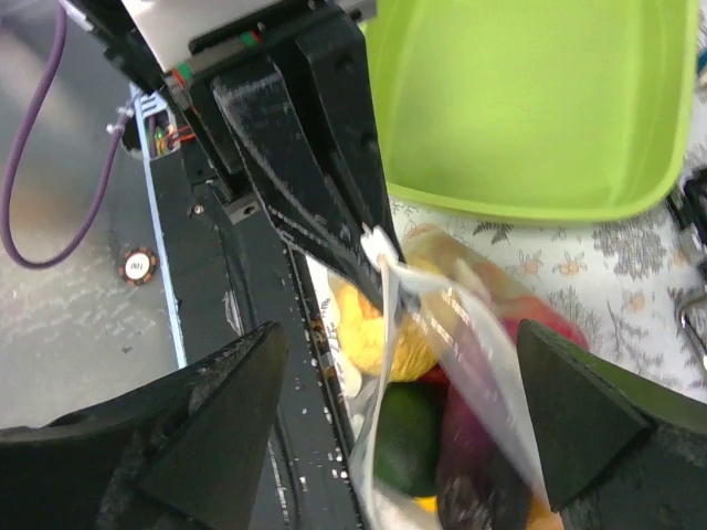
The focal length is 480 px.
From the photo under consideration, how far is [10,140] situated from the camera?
60.7cm

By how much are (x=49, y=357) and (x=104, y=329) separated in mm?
63

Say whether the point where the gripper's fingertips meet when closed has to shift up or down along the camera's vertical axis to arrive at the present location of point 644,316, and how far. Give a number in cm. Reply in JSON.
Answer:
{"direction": "down", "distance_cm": 2.4}

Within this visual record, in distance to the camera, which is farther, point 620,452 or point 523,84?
point 523,84

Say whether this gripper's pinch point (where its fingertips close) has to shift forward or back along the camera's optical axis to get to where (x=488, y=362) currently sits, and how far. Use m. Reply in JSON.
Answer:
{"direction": "forward", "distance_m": 0.033}

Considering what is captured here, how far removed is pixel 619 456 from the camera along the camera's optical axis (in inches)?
2.96

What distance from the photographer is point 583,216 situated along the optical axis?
1.107 feet

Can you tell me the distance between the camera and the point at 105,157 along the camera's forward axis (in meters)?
0.565

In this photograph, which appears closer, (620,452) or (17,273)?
(620,452)

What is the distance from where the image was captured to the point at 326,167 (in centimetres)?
19.3

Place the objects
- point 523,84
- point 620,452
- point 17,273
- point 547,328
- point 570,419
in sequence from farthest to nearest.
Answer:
1. point 17,273
2. point 523,84
3. point 547,328
4. point 570,419
5. point 620,452

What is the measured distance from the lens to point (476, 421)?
7.99 inches

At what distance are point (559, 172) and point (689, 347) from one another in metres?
0.188

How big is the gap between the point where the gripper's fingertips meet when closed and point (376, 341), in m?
0.091

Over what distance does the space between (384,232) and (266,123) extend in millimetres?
65

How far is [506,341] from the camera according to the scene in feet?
0.585

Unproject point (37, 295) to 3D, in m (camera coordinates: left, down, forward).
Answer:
(0.329, 0.032, 0.532)

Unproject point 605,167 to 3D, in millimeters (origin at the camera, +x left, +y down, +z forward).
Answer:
(-235, -91, 422)

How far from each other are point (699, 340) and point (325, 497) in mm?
336

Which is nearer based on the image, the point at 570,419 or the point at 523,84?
the point at 570,419

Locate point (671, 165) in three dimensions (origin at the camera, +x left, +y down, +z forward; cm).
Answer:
(-23.7, -7.5, 33.2)

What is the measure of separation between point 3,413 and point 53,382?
5.7cm

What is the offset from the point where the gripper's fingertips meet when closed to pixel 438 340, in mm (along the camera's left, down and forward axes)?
(-20, 11, 43)

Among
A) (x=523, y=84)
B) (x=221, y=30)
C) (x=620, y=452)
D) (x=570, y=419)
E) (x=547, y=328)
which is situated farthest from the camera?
(x=523, y=84)

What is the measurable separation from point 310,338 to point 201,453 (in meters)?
0.358

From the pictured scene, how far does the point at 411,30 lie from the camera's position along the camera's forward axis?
514 mm

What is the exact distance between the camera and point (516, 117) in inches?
18.00
